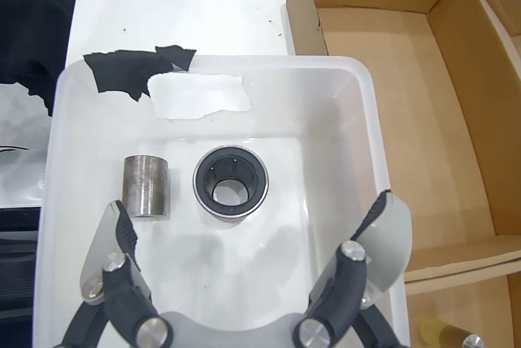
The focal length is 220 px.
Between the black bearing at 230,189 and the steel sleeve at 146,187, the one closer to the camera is the steel sleeve.
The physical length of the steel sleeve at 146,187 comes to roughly 5.2cm.
